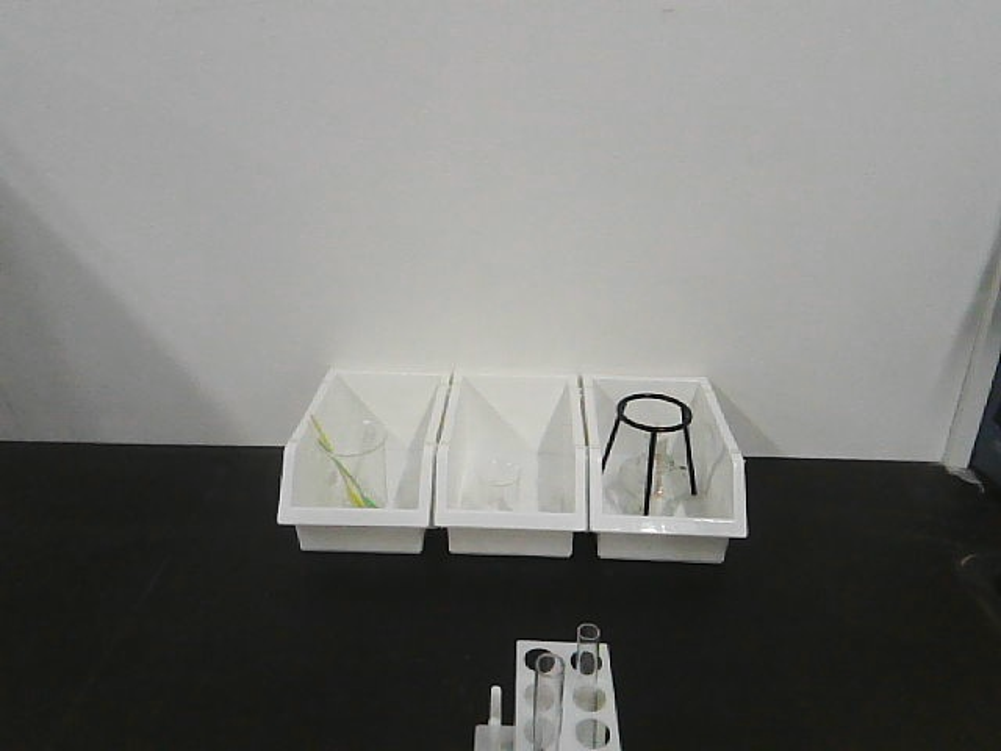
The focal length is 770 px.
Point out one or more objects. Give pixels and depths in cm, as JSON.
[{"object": "small clear glass beaker", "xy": [499, 479], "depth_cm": 92.8}, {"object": "clear glass flask", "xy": [670, 495], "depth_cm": 88.8}, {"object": "black metal tripod stand", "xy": [673, 424], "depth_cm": 95.2}]
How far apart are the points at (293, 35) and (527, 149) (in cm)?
27.5
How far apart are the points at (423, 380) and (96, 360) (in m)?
0.421
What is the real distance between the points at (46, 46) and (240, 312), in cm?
34.2
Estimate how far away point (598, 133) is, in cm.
83.7
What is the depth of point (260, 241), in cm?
90.5
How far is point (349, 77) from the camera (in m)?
0.828
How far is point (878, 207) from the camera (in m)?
0.860
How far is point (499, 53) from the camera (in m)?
0.809
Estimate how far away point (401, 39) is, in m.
0.808
